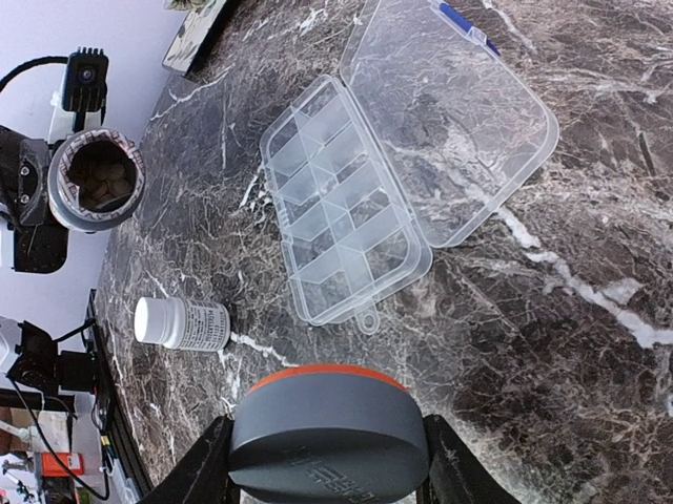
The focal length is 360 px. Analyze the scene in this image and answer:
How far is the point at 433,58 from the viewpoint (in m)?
0.160

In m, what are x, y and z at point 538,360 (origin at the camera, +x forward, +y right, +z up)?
(0.105, 0.073, -0.037)

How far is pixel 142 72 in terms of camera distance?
53.2cm

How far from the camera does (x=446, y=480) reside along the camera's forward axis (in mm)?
67

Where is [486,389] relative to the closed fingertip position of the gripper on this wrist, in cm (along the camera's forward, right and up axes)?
(2.2, 5.7, 0.3)

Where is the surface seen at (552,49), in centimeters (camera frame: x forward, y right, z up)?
(11.6, 9.7, 8.7)

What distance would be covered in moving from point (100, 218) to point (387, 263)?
135 mm

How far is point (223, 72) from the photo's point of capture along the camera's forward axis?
0.346 meters

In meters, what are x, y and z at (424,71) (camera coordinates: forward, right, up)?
(0.163, 0.050, 0.092)

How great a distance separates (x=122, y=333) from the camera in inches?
16.21

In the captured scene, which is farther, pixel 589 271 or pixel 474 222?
pixel 474 222

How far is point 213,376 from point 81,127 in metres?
0.232

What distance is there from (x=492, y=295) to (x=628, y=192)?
6.3 cm

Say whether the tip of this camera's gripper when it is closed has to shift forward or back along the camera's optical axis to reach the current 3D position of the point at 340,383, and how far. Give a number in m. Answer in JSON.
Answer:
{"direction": "back", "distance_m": 0.018}

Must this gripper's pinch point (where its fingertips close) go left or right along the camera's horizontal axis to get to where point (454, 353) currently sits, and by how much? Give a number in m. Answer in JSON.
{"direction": "right", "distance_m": 0.048}

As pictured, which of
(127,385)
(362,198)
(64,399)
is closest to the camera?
(362,198)

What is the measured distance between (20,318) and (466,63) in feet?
2.669

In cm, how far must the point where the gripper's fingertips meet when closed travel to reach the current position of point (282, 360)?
10.1

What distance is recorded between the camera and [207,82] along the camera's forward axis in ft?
1.228

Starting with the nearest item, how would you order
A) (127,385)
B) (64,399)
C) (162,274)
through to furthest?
(162,274) → (127,385) → (64,399)

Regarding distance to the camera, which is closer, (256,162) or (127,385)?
(256,162)

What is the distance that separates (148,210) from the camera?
413 mm

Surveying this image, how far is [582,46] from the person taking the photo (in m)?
0.107

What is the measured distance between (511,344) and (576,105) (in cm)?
9.5

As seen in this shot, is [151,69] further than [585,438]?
Yes

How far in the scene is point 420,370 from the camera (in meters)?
0.136

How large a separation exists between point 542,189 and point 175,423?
1.023 feet
